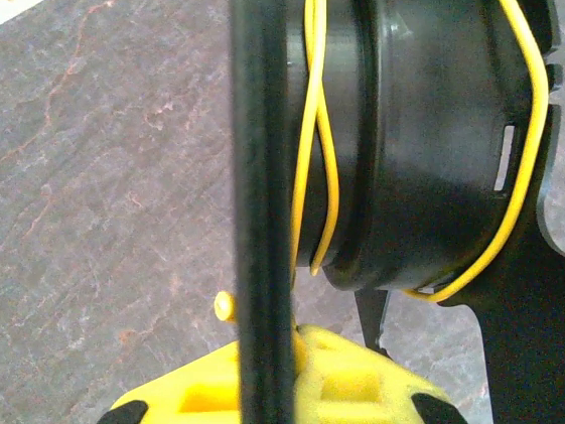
<question>If I drew a straight line from the black spool seen at (431, 162) to point (528, 131), how long would it be, in millimeters?</question>
<answer>23</answer>
<question>If I drew a straight line from point (68, 345) to point (388, 206), how long would it be, in millimeters?</question>
<answer>438</answer>
<question>If I drew a straight line from point (300, 294) to point (335, 256), how long would it be, in millimeters?</question>
<answer>265</answer>
<question>If I drew a straight line from point (349, 386) to point (224, 330), how long would it be, in millimeters?</question>
<answer>337</answer>
<question>Depth to the black spool seen at (431, 162), please. Report lengths in millimeters.</question>
<answer>96</answer>
<question>Say the depth of point (224, 330). Report lengths in millimeters.</question>
<answer>386</answer>
<question>Camera-wise, point (349, 386) or point (300, 294), which is closer?</question>
<answer>point (349, 386)</answer>
